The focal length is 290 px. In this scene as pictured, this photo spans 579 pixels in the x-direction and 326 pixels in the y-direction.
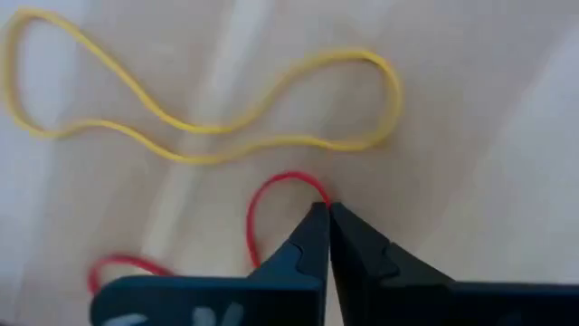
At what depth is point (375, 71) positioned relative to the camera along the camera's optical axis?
0.088m

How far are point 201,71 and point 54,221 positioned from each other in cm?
8.7

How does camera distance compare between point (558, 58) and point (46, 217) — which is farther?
point (46, 217)

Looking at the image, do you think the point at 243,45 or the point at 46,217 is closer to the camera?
the point at 243,45

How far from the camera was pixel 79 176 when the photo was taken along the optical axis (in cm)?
11.0

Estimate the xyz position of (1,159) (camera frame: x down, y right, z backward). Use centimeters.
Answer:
(-0.3, -11.2, -11.2)

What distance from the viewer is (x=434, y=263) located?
10.3 centimetres

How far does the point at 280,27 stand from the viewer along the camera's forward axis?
88 millimetres

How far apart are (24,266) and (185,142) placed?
0.312ft

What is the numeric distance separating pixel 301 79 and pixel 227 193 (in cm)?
4.7

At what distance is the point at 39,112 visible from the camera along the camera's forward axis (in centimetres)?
10.5

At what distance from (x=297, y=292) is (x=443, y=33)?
0.084 metres

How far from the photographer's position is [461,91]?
0.087 metres

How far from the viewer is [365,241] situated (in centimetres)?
7.4

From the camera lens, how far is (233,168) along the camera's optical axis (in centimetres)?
10.2

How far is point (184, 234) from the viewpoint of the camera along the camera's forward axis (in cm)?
11.1

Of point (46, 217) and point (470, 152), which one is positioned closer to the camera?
point (470, 152)

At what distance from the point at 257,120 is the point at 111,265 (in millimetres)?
87

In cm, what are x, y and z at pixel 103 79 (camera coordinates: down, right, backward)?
(-3.0, -6.4, -9.9)

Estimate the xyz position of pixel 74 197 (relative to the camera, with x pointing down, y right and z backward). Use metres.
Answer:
(0.012, -0.084, -0.112)

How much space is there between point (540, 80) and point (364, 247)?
0.072 m
